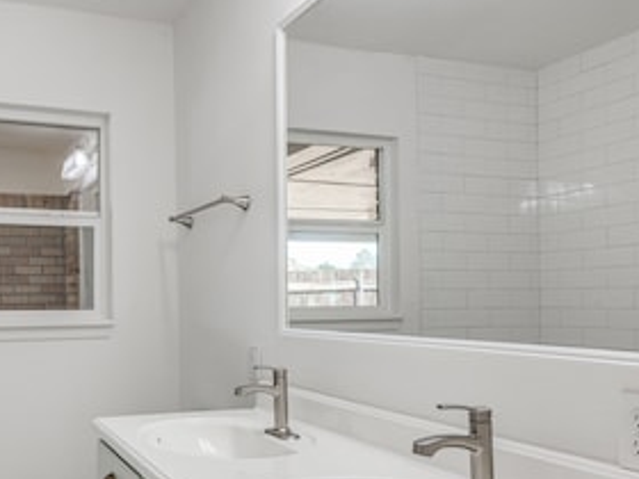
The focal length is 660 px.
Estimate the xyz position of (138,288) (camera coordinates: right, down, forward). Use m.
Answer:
(-0.79, 0.21, 2.73)

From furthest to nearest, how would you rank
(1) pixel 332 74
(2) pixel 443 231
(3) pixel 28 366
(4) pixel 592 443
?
(3) pixel 28 366
(1) pixel 332 74
(2) pixel 443 231
(4) pixel 592 443

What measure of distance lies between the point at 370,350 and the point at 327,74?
754 mm

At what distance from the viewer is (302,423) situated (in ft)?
5.79

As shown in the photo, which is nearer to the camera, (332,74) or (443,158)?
(443,158)

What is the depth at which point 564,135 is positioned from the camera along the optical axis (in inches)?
48.8

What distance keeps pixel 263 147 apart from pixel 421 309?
84 cm

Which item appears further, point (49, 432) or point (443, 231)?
point (49, 432)

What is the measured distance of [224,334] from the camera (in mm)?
2336

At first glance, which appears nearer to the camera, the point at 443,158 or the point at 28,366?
the point at 443,158

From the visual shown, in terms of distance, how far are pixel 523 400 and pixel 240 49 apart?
61.7 inches

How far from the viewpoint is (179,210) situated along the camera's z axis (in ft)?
9.22

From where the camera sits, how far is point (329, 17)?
5.99 ft

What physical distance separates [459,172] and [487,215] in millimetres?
117

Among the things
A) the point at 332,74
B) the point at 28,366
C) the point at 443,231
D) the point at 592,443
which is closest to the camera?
the point at 592,443

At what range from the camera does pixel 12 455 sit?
94.3 inches

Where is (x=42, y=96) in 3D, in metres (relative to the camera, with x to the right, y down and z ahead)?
(-1.14, -0.58, 2.60)

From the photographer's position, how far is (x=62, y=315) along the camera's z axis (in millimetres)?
2618

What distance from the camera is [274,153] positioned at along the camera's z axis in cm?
204

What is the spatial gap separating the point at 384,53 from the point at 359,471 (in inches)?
38.3

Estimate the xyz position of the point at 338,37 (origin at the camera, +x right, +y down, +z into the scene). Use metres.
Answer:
(0.03, -0.51, 1.80)

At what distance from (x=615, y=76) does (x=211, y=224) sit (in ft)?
5.24

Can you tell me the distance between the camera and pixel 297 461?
4.36ft
